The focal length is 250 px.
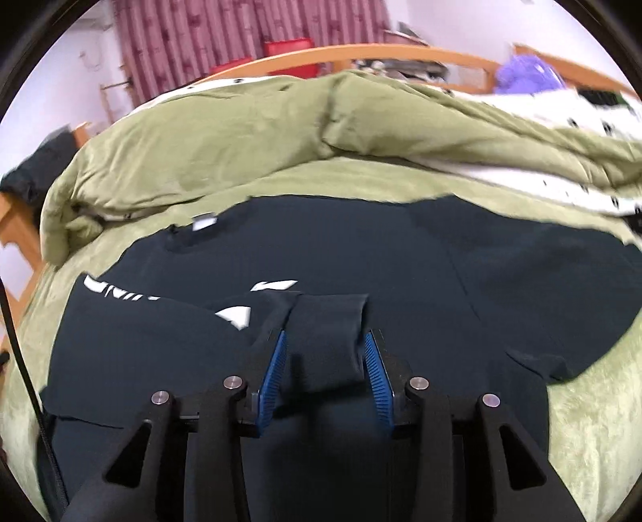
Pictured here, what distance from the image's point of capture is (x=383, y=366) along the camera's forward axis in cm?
9.0

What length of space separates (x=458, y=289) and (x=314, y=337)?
0.415 feet

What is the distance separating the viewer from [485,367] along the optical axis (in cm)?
13.6

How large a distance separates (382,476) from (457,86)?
118.5 cm

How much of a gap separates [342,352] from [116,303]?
0.288 metres

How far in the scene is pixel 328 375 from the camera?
15.1 centimetres

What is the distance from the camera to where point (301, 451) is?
4.88 inches

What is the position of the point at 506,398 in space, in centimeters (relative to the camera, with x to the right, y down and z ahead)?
(11.5, 7.9, 11.2)

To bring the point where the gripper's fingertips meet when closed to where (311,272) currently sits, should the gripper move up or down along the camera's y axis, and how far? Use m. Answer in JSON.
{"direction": "up", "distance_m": 0.038}

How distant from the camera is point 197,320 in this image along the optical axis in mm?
199

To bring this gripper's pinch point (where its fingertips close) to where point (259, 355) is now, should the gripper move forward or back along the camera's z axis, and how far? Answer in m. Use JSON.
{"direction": "back", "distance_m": 0.035}

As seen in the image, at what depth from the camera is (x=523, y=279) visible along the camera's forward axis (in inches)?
7.12

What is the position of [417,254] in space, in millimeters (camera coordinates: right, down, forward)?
(87, -18, 225)

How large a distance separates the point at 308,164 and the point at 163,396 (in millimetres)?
427

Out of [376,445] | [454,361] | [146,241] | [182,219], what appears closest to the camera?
[376,445]

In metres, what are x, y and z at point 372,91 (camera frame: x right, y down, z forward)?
(0.085, -0.331, 0.354)

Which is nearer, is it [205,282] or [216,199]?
[205,282]

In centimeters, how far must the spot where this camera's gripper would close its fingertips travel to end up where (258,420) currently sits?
6.9

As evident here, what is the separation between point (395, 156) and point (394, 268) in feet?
0.876

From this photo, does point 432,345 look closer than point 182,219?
Yes

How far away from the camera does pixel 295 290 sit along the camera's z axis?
22.1 centimetres

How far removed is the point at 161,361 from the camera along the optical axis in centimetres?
17.2

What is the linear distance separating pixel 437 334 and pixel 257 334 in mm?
138

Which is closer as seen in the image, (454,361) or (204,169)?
(454,361)

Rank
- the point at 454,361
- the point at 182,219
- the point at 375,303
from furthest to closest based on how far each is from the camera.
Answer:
1. the point at 182,219
2. the point at 375,303
3. the point at 454,361

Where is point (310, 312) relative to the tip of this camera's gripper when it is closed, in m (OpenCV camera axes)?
(-0.013, -0.007, 0.062)

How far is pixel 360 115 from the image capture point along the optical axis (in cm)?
36.2
